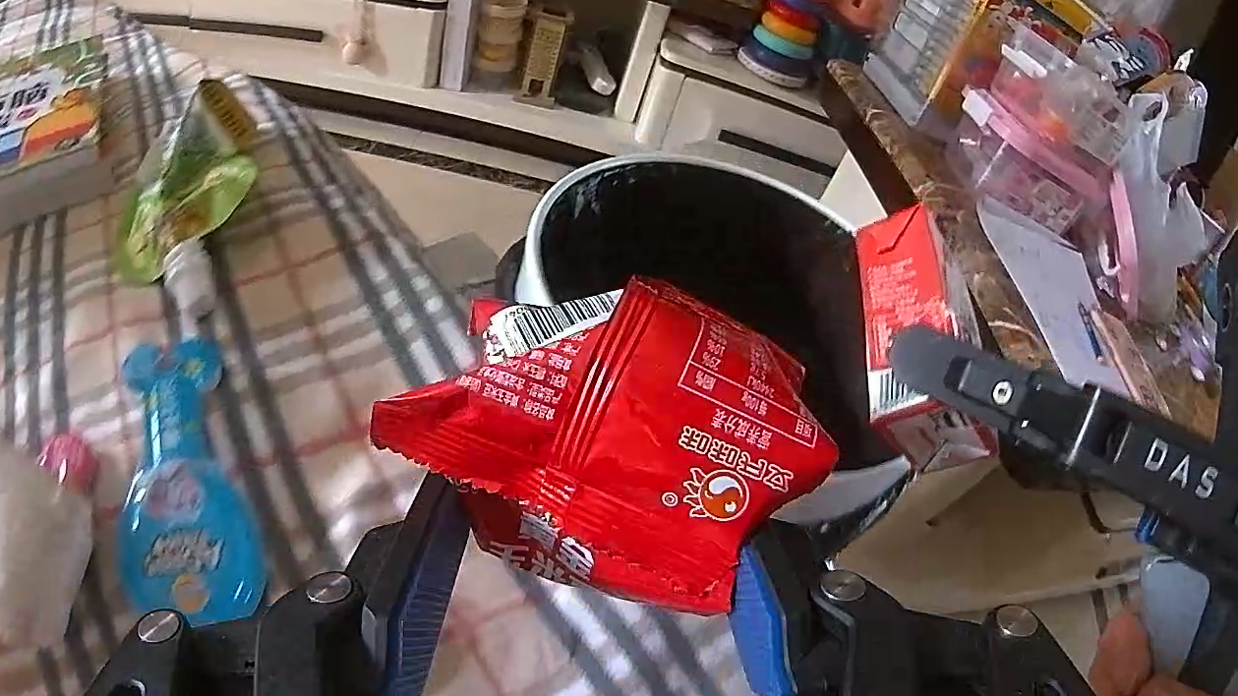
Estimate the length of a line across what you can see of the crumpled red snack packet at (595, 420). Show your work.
Actual size ≈ 5.7 cm
Opposite edges: (484, 335), (748, 536)
Apparent size = sqrt((748 - 484)^2 + (536 - 335)^2) = 332 px
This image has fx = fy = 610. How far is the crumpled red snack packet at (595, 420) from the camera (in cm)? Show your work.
Depth = focal length * actual size / apparent size = 610 * 5.7 / 332 = 10.5 cm
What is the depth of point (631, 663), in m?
0.154
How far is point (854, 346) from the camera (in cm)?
32.1
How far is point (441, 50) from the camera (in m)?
1.075
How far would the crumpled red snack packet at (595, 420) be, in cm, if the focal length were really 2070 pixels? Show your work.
Depth = focal length * actual size / apparent size = 2070 * 5.7 / 332 = 35.5 cm
